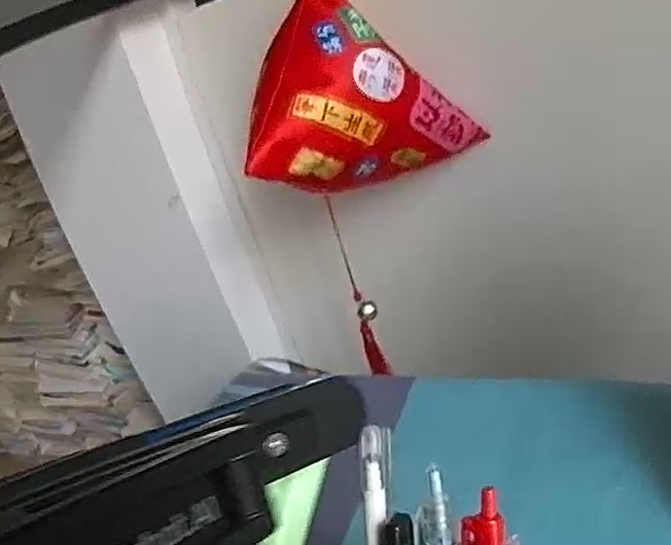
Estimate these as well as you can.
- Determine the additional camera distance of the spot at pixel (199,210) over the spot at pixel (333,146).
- It's 0.206 m deeper.
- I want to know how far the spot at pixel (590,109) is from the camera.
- Roughly 0.490 m from the viewpoint.
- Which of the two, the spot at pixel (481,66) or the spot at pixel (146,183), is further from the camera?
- The spot at pixel (146,183), I'd say.
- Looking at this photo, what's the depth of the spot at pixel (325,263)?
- I'd estimate 0.702 m.
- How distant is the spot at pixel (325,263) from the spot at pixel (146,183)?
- Estimated: 0.218 m.
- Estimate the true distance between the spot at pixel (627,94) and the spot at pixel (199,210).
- Roughly 0.436 m.
